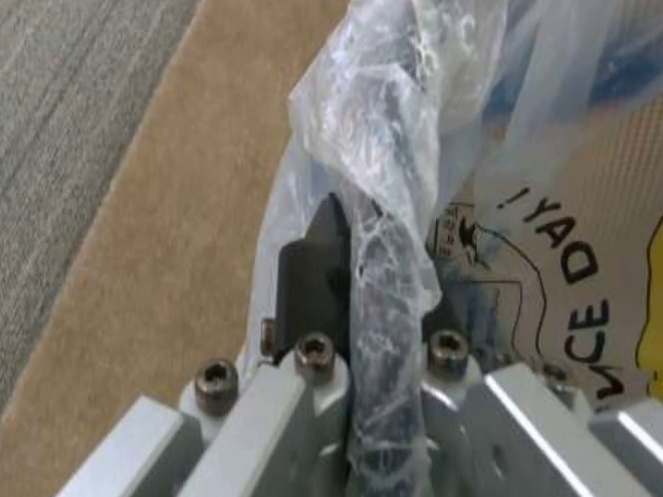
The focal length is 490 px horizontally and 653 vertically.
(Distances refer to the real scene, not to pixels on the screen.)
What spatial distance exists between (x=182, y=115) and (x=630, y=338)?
512mm

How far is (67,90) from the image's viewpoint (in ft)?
1.876

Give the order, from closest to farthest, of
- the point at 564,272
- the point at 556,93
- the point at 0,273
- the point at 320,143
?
the point at 320,143
the point at 556,93
the point at 564,272
the point at 0,273

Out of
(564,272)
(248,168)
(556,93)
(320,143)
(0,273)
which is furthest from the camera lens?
(248,168)

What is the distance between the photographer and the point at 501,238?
25.2 cm

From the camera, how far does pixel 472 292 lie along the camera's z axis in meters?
0.271

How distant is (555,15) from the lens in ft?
0.606

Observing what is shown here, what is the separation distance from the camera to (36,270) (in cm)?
48.5

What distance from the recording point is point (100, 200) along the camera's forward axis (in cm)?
53.1

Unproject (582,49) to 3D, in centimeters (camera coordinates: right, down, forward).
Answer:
(9.6, -5.7, 19.2)

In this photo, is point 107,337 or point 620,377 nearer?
point 620,377

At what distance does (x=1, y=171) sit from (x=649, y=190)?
1.908 ft

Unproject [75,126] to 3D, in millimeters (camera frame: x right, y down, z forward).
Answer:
(-300, -108, 557)

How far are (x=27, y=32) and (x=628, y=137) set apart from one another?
65.3 centimetres

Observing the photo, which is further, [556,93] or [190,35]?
[190,35]

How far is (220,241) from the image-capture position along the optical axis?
1.802 ft

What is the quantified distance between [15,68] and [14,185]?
0.129 metres

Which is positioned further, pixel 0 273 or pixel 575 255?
pixel 0 273

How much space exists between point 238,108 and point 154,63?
11.9cm

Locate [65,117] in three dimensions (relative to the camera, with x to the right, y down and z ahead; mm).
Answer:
(-312, -115, 557)

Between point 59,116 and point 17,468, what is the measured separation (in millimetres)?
300

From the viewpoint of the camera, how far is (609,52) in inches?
7.53

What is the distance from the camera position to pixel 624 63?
0.631ft
